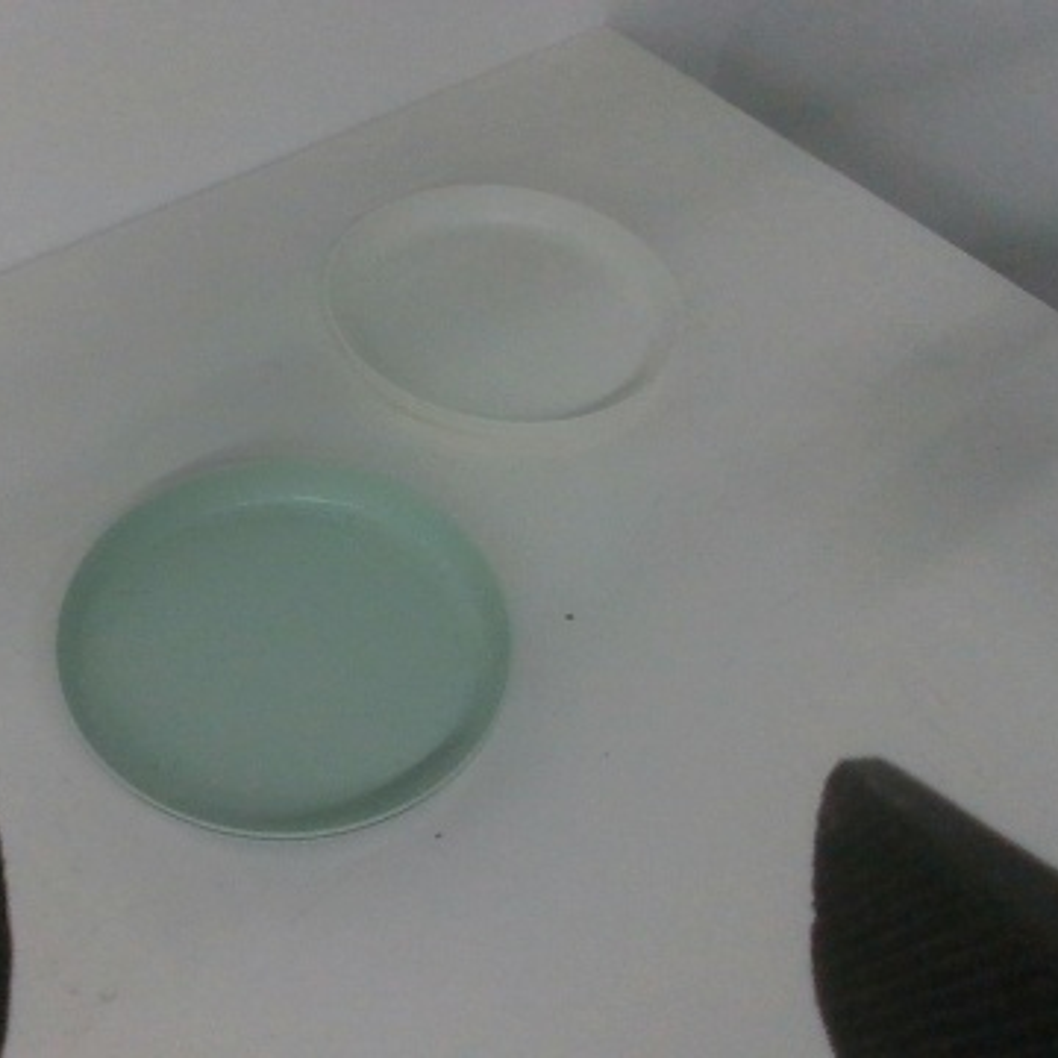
### Is the green bowl at (280, 648) nearer to the camera than the white bowl at (498, 301), or the other way round?
The green bowl is closest.

### What's the actual width across the green bowl at (280, 648) in centimeters?
Approximately 18.4 centimetres.

